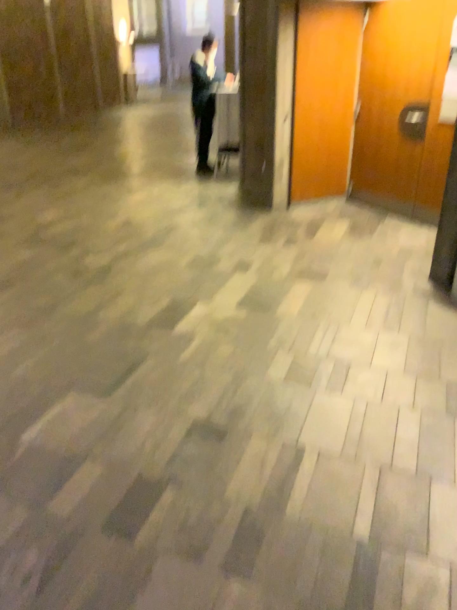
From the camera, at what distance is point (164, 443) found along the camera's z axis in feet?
8.02

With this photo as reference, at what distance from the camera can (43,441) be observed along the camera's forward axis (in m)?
2.47

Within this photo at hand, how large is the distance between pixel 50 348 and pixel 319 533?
6.97 feet

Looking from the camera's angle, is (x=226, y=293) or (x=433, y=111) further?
(x=433, y=111)

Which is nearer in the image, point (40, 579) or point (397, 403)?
point (40, 579)

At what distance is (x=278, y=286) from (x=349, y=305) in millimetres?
630

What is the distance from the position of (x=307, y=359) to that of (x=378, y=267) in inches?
72.7

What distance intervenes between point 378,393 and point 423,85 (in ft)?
11.5

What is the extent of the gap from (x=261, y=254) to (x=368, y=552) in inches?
130

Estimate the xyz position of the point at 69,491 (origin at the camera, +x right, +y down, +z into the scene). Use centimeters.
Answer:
(-68, 82, 216)

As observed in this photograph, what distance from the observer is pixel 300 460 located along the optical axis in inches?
91.2

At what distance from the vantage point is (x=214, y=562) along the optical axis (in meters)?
1.84

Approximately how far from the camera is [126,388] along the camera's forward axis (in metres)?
2.88

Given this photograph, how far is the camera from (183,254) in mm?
4938

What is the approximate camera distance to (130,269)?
15.2ft

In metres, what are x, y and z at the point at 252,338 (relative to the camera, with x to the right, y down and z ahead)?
(0.17, 0.27, 3.39)

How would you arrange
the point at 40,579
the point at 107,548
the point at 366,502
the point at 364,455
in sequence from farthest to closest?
the point at 364,455, the point at 366,502, the point at 107,548, the point at 40,579

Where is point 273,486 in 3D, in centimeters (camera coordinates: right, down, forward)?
(20, 80, 217)

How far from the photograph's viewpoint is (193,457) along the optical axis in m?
2.34

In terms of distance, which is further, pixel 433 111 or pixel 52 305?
pixel 433 111

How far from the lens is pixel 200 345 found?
3.32 metres

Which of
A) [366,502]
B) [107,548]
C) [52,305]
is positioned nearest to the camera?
[107,548]

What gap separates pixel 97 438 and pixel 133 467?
0.29 m
